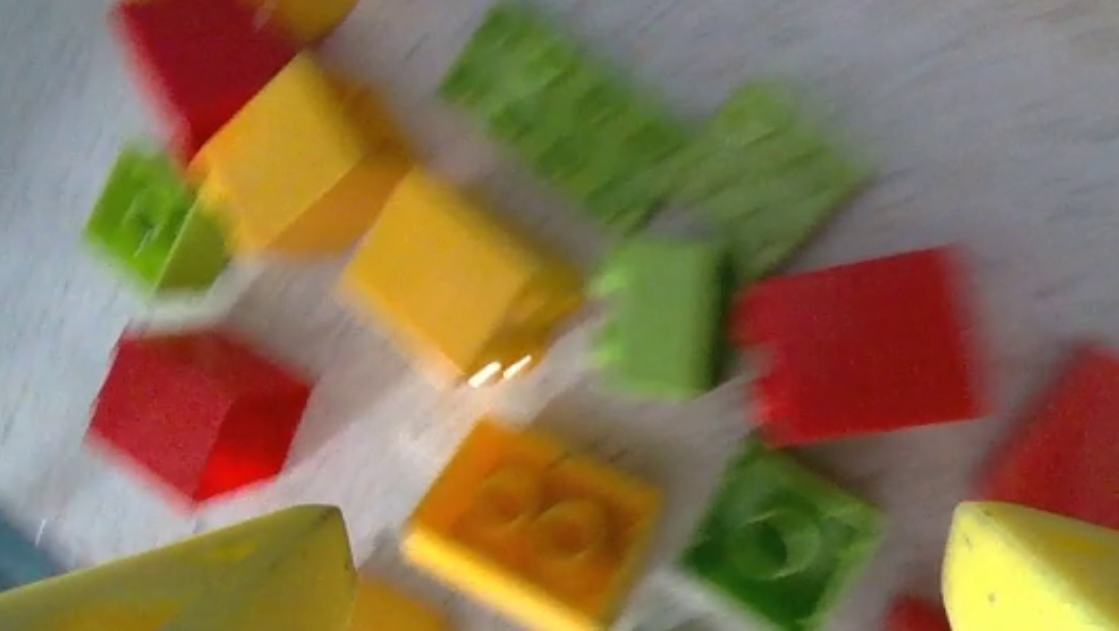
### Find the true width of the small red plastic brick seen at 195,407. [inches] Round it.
roughly 2 inches

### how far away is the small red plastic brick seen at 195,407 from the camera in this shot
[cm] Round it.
The camera is 20 centimeters from the small red plastic brick seen at 195,407.

